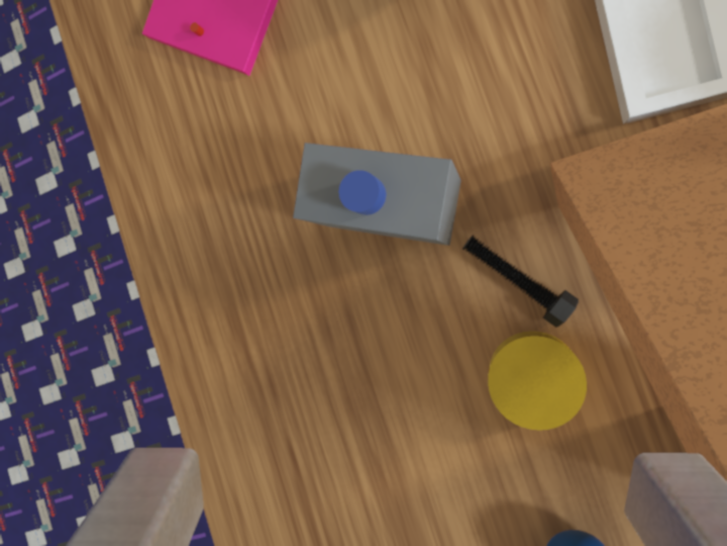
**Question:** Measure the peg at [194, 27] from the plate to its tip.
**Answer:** 8 millimetres

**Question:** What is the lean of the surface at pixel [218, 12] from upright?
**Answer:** 90°

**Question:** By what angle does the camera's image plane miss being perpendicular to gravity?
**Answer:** 15°

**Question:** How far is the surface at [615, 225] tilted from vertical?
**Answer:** 41°

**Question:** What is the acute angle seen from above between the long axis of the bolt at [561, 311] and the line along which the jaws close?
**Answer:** 36°

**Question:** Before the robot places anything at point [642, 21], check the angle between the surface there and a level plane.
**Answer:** 0°

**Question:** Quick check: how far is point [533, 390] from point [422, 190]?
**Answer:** 133 millimetres

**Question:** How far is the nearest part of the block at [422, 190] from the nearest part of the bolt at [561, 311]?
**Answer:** 9 millimetres

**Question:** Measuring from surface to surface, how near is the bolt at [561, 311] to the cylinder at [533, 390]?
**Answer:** 6 millimetres

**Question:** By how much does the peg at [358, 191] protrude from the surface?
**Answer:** 17 millimetres

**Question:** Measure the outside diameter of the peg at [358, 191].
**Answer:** 21 millimetres

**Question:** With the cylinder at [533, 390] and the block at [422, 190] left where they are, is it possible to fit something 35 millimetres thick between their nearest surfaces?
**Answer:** yes

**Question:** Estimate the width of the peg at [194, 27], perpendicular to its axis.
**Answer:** 7 millimetres

